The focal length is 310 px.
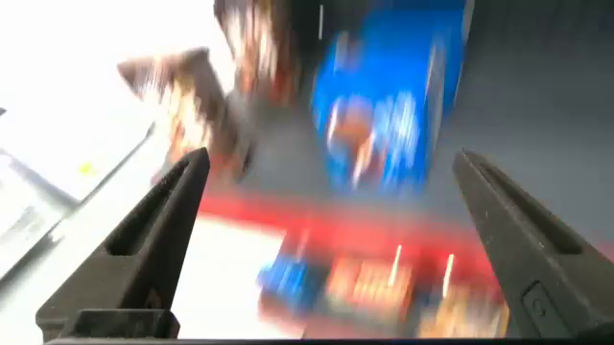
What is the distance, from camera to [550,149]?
28.2 centimetres

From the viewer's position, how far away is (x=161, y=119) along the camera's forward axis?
0.322 metres

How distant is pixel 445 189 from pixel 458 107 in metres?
0.115

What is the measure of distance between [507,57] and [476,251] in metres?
0.260

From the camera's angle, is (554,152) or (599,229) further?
(554,152)

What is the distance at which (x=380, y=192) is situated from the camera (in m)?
0.293

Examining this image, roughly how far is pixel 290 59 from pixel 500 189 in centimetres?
37.3

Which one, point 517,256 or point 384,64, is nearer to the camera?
point 517,256

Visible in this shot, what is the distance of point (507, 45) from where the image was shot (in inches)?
15.37

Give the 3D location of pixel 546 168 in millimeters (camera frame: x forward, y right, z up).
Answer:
(270, 206, 7)

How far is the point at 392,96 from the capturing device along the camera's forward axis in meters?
0.232

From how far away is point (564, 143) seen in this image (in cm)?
28.2

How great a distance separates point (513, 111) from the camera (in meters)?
0.321

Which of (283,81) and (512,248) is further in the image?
(283,81)

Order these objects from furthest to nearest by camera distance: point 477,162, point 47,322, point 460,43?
point 460,43 > point 477,162 > point 47,322

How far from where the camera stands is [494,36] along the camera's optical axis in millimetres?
408

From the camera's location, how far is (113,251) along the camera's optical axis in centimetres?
7.8

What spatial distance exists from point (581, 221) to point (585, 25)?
283 mm

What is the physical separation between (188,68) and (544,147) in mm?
326

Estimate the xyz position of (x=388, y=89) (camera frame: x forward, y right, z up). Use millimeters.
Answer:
(235, 59, 65)

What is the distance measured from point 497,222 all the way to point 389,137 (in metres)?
0.176

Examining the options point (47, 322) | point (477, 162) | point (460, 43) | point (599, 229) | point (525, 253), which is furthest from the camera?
point (460, 43)

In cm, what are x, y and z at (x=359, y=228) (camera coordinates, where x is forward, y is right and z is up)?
(28.4, 4.6, -4.7)
